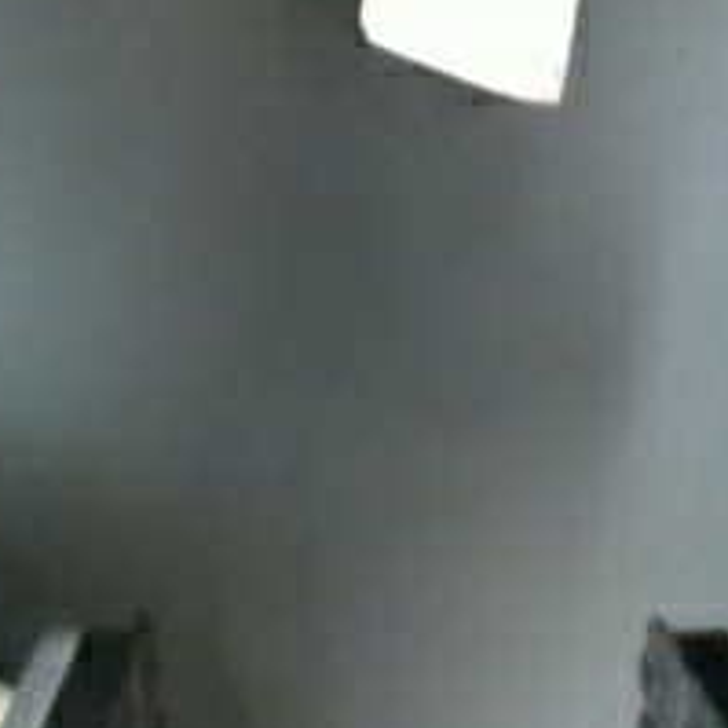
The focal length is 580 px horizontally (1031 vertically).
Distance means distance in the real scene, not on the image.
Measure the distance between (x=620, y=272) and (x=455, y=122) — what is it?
39 mm

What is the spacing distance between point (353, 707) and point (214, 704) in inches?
1.32

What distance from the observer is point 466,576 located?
13.3 centimetres

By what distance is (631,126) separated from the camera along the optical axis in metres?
0.118

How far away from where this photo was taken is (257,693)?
0.138 m

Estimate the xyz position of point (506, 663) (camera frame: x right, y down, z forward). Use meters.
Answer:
(0.033, 0.039, 0.136)

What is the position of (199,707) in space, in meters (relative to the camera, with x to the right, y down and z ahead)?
(-0.040, 0.047, 0.139)

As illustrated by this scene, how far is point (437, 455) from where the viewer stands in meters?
0.129

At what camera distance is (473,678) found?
0.136 m

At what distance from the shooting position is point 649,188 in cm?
11.9

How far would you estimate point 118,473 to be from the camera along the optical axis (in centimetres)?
13.2

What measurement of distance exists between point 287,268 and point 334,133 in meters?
0.019

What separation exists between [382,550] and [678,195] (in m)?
0.075

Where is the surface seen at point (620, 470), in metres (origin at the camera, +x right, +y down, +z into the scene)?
(0.056, 0.013, 0.128)

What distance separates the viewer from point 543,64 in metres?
0.087

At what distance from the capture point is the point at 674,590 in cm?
13.1

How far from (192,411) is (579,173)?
0.088 meters

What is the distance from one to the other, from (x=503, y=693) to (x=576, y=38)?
8.3 centimetres
